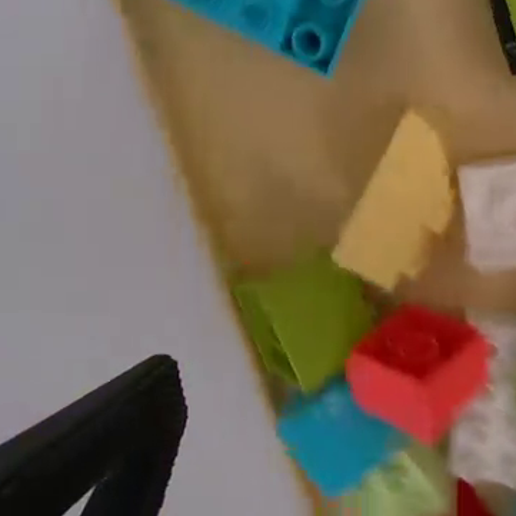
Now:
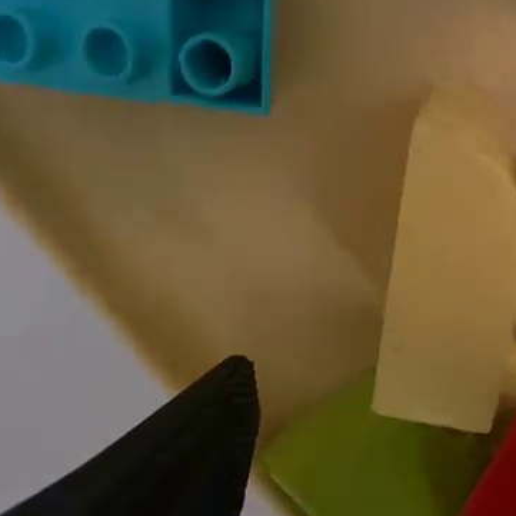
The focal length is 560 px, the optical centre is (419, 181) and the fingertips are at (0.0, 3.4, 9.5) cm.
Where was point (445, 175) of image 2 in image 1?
[412, 145]
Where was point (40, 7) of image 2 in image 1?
out of view
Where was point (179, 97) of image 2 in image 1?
[284, 52]
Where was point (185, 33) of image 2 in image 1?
[298, 20]
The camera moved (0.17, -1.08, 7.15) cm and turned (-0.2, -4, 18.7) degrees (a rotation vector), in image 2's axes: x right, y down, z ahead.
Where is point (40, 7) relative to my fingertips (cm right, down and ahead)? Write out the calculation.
Same point in image 1: out of view, so can't triangulate
Depth by eye ≈ 9.0 cm
Right of the camera = (x - centre x) * depth / focal length = (40 - 419) * 9.0 / 560 = -6.1 cm
Down from the camera = (y - centre y) * depth / focal length = (7 - 181) * 9.0 / 560 = -2.8 cm
From the fingertips = (right, down, depth) - fingertips = (-6.1, -2.8, 9.0) - (0.0, 3.4, 9.5) = (-6.1, -6.2, -0.5) cm
Between the fingers? no
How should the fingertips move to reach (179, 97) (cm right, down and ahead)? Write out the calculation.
Same point in image 1: (284, 52)
Lens distortion: small
Corrected for the turn = (284, 52) rotated by (0.2, 4, -18.7) degrees = (290, 95)
Parallax in x = 290 - 179 = 111 px
Pixels from centre = 290 - 419 = -129 px
Depth = (focal length * move right - pixels from centre * move ahead) / parallax = (560 * 0.17 - (-129) * 7.15) / 111 = (95.2 - (-922.35)) / 111 = 1017.55 / 111 = 9.2 cm
Right of the camera = (x - centre x) * depth / focal length = (179 - 419) * 9.2 / 560 = -3.9 cm
Down from the camera = (y - centre y) * depth / focal length = (97 - 181) * 9.2 / 560 = -1.4 cm
From the fingertips = (right, down, depth) - fingertips = (-3.9, -1.4, 9.2) - (0.0, 3.4, 9.5) = (-3.9, -4.8, -0.3) cm
Between the fingers? no
